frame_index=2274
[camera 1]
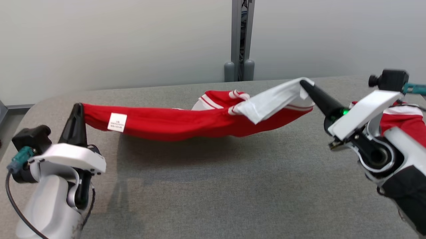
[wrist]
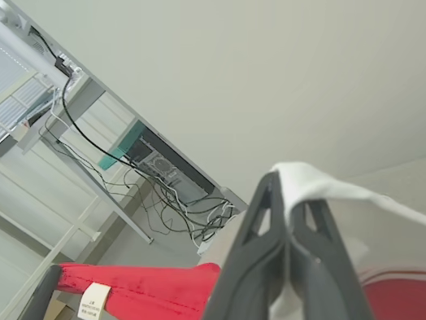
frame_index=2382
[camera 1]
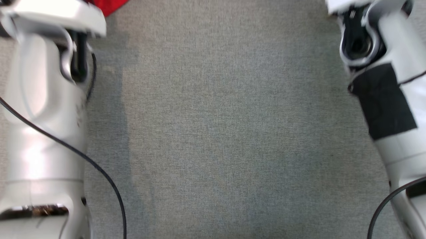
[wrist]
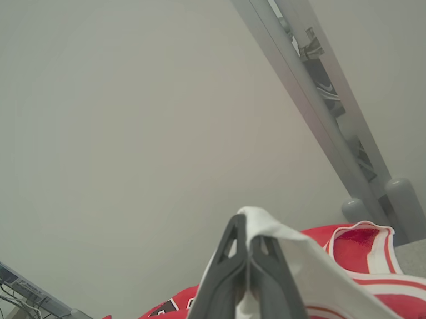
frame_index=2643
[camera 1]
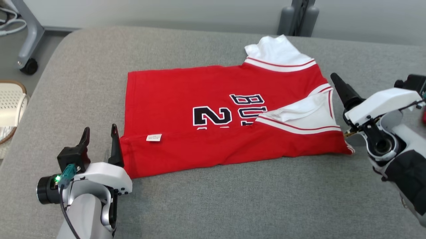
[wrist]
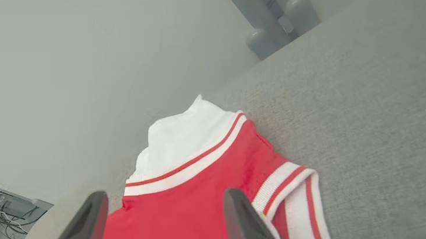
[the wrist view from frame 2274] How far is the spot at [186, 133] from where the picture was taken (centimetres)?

About 112.6 cm

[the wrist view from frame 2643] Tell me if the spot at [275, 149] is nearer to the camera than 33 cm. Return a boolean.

True

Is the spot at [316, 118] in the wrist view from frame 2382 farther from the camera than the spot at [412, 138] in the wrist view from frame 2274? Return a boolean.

False

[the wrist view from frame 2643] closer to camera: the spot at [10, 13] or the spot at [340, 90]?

The spot at [340, 90]

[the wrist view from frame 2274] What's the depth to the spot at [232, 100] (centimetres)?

About 92.2 cm

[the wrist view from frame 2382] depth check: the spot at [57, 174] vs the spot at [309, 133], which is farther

The spot at [57, 174]

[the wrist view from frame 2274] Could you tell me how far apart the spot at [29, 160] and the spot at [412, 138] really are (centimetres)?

About 192.3 cm

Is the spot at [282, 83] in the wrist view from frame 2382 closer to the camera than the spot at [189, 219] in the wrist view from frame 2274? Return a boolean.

True

